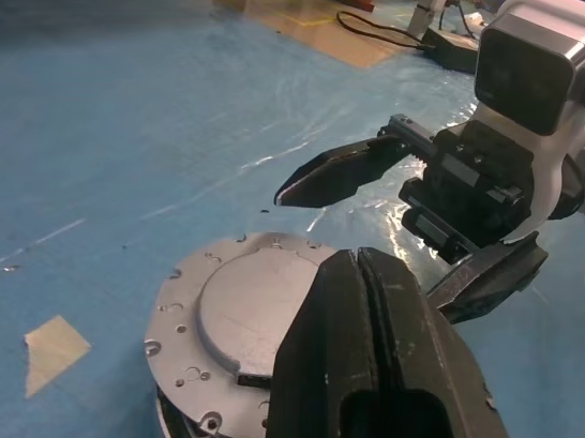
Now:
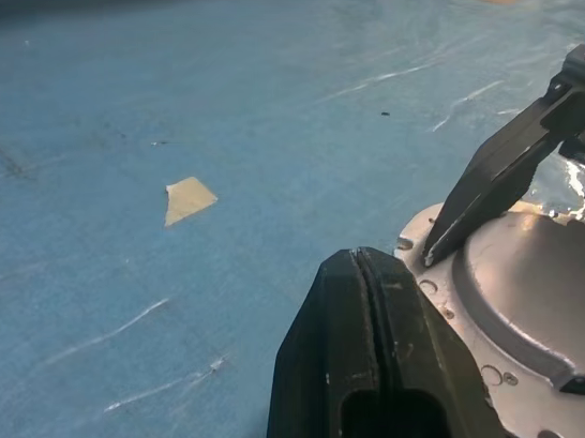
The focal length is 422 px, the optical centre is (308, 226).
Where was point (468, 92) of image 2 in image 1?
hidden
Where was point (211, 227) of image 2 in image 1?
[85, 390]
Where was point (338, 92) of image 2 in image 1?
[215, 183]
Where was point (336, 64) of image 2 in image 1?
[212, 145]
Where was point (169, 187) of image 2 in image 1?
[29, 337]
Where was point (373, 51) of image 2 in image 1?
[248, 128]
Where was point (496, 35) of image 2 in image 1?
[359, 109]
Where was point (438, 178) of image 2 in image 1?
hidden
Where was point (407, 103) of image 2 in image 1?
hidden
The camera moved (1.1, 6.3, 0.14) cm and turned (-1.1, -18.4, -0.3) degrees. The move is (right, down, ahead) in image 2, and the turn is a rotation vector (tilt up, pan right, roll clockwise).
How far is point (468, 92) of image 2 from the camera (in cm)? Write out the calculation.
Same point in image 1: hidden, so can't triangulate
Estimated depth ≈ 34.4 cm
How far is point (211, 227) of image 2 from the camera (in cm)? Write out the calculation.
Same point in image 1: (85, 390)
Lens distortion: small
Corrected for the turn = (85, 390) rotated by (1.1, 18.4, 0.3) degrees = (238, 364)
Parallax in y = 364 - 227 = 137 px
Pixels from centre = 364 - 226 = 138 px
Depth = (focal length · move down - pixels from centre · move ahead) / parallax = (422 · 6.3 - 138 · 0.14) / 137 = (2658.6 - 19.32) / 137 = 2639.28 / 137 = 19.3 cm
